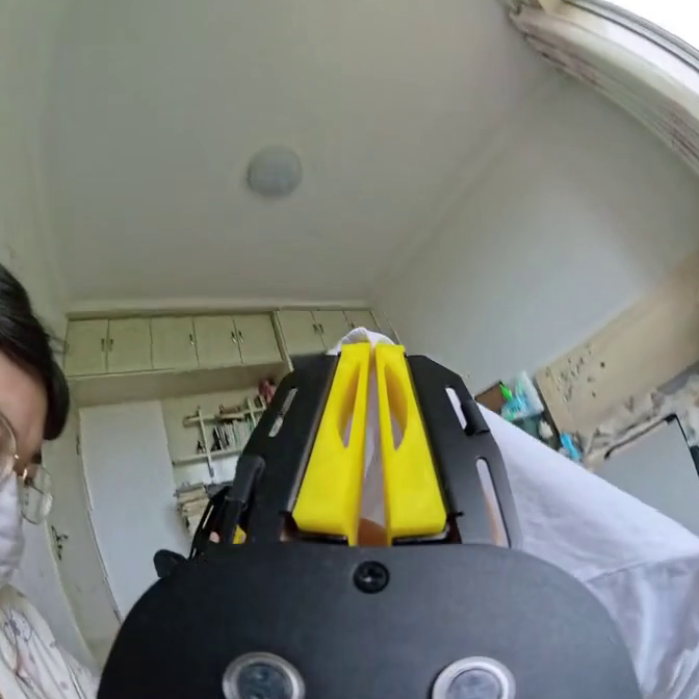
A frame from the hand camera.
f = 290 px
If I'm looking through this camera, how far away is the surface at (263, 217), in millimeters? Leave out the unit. 3063
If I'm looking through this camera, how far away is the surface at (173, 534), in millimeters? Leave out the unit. 2948
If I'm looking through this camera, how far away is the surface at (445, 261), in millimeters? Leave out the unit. 3825
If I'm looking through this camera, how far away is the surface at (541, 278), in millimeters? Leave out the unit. 2750
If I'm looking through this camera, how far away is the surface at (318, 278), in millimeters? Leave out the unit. 4220
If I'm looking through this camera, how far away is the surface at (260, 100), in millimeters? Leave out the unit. 1942
